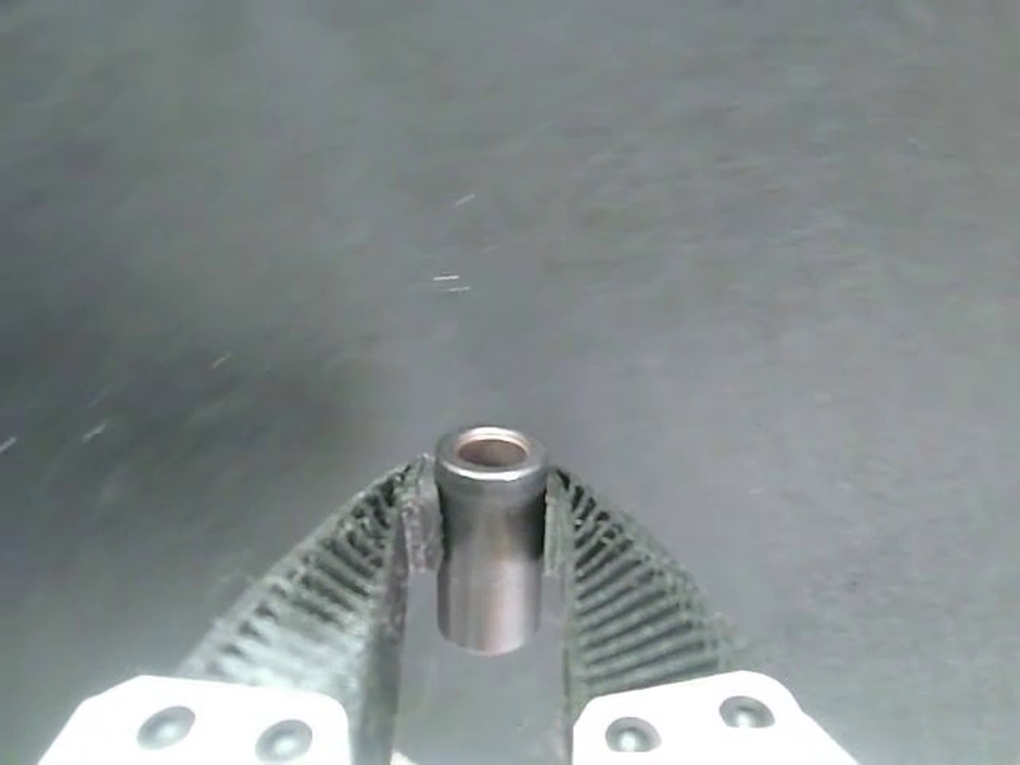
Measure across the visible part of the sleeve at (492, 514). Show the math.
Physical size ≈ 4.4 cm
Opposite edges: (492, 427), (492, 654)
Size in the image = 654 − 427 = 227 px
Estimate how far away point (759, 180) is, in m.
0.218
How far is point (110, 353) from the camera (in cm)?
20.9
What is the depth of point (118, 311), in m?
0.208
